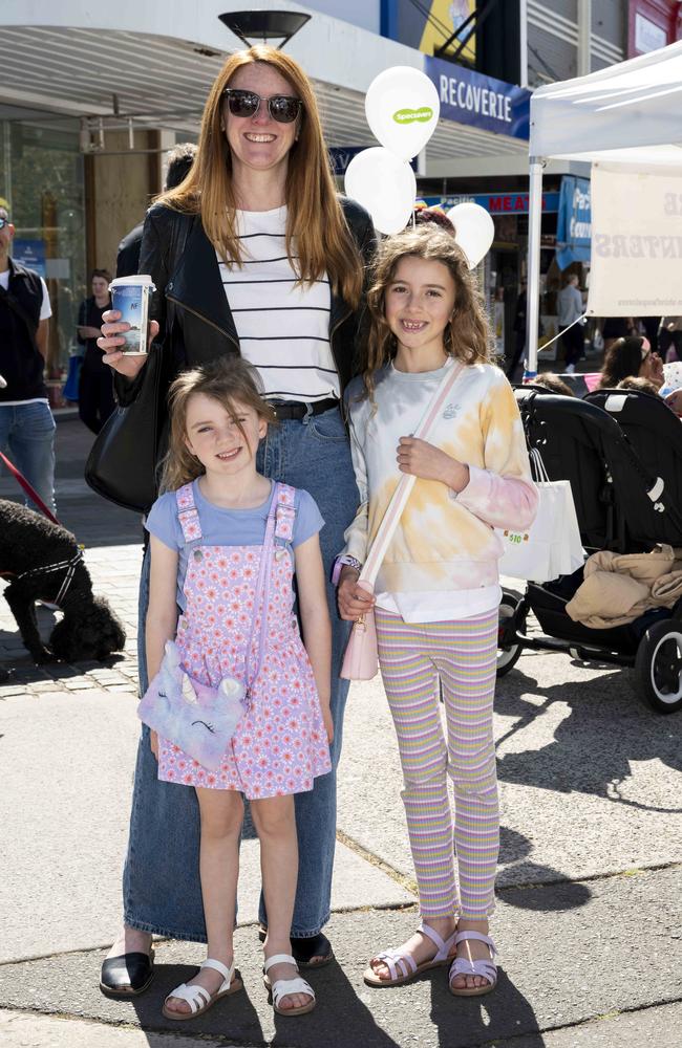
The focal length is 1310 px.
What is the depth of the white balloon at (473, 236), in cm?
639.5
